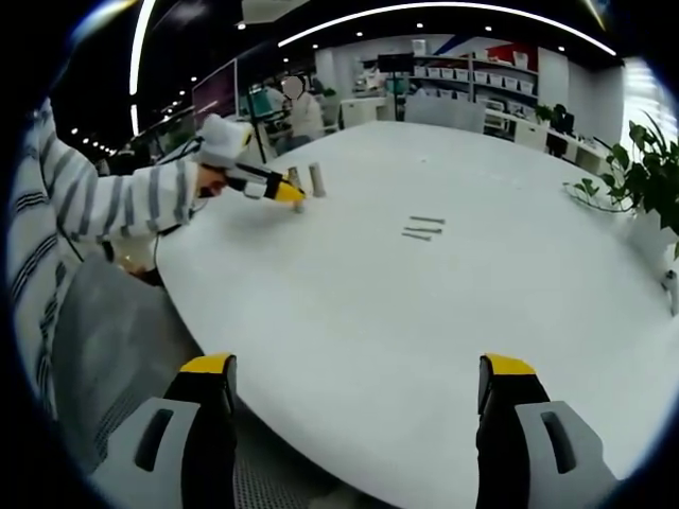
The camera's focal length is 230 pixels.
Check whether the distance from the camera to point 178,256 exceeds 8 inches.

Yes

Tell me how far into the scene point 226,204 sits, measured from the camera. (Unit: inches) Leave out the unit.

18.5

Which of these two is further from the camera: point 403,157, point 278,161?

point 278,161

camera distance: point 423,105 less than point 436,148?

No

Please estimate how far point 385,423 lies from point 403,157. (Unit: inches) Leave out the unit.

22.6

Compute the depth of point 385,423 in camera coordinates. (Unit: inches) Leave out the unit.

5.4

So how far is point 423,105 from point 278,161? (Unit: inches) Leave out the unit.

32.2

